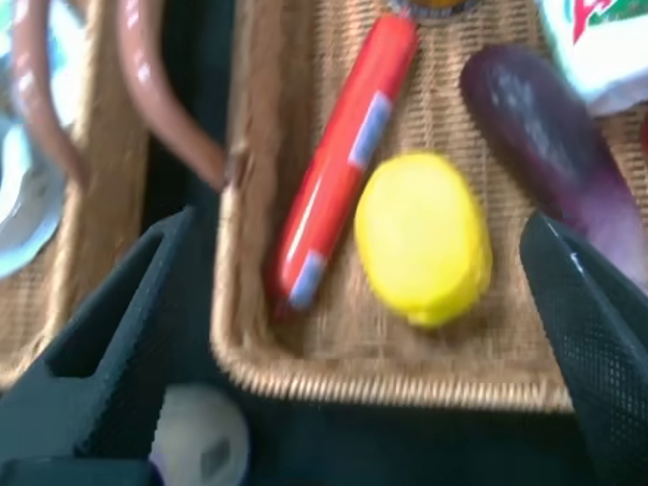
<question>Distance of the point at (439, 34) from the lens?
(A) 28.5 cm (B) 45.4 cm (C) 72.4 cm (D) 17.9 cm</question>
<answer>(A)</answer>
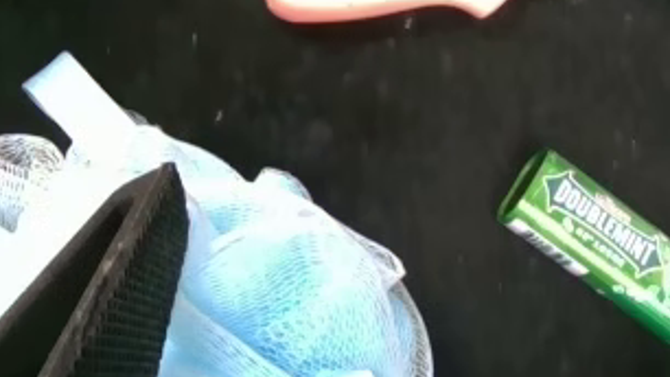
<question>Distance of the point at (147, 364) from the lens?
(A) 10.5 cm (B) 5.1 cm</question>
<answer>(A)</answer>
